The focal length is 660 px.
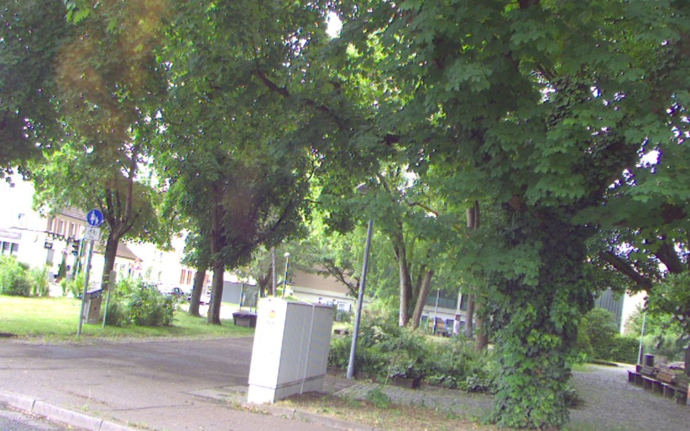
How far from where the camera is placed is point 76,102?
478 inches

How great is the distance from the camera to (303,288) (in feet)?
238

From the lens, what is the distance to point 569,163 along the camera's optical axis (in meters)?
6.37

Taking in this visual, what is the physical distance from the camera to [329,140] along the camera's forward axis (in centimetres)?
1004

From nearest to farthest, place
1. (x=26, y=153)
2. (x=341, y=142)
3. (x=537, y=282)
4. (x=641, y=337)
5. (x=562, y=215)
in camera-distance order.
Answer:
(x=537, y=282)
(x=562, y=215)
(x=341, y=142)
(x=26, y=153)
(x=641, y=337)

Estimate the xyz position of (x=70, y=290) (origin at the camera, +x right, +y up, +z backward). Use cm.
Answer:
(-1439, -381, -3358)

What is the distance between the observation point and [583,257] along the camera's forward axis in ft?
28.6

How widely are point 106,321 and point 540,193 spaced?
1519 cm

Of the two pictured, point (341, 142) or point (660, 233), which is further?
point (341, 142)

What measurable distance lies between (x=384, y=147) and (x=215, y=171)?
1394 centimetres

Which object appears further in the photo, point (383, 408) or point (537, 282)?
point (383, 408)

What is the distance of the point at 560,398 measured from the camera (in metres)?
8.40

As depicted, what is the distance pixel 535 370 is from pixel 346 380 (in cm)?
592

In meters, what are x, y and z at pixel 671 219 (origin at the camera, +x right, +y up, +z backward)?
(3.86, -0.07, -8.00)

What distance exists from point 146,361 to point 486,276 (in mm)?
7015

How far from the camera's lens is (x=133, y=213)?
3236 centimetres

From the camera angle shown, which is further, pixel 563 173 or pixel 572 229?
pixel 572 229

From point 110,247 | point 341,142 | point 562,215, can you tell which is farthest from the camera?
point 110,247

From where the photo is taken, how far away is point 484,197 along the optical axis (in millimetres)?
7387

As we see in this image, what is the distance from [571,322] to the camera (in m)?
7.78

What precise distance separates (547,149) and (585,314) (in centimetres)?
308

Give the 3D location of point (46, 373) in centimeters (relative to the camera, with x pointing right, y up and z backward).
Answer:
(-411, -208, -868)

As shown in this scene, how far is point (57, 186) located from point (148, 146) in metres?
4.34
